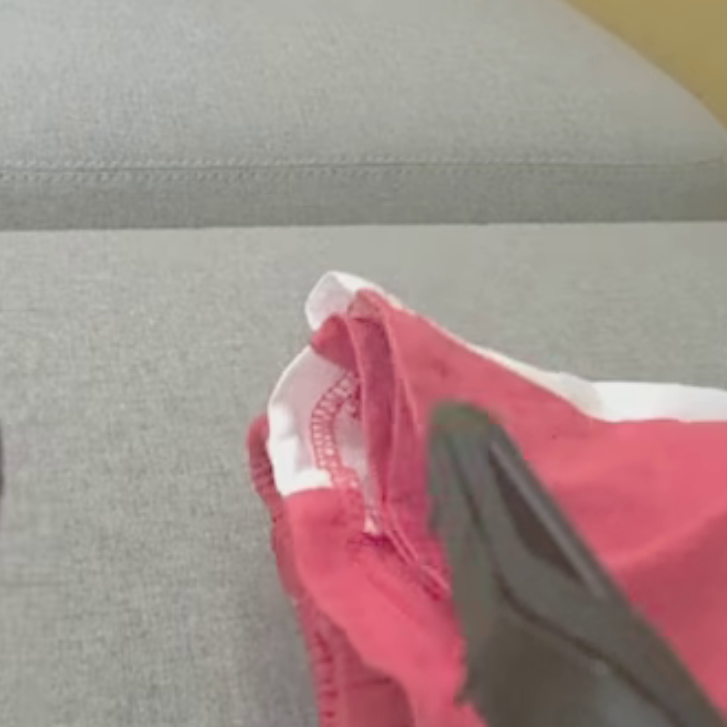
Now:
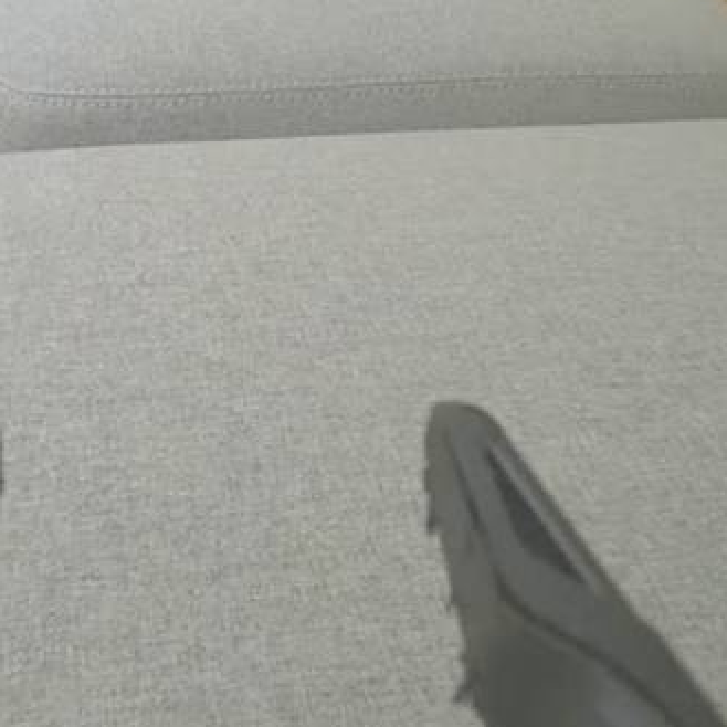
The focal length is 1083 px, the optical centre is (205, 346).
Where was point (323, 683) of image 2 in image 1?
out of view
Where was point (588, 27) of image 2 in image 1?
[543, 111]
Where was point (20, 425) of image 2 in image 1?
out of view
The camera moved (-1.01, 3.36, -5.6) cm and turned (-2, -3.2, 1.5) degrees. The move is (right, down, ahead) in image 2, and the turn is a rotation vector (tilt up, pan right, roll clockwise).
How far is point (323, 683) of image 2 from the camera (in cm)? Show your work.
Match in image 1: out of view, so can't triangulate
Depth by eye ~ 24.1 cm
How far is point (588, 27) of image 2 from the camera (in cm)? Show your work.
Match in image 1: (543, 111)
Lens distortion: small
Corrected for the turn = (543, 111) rotated by (2, 3.2, -1.5) degrees = (607, 56)
Parallax in y = 56 - 27 = 29 px
Pixels from centre = 56 - 346 = -290 px
Depth = (focal length * move down - pixels from centre * move ahead) / parallax = (1083 * 3.36 - (-290) * (-5.6)) / 29 = (3638.88 - 1624) / 29 = 2014.88 / 29 = 69.5 cm
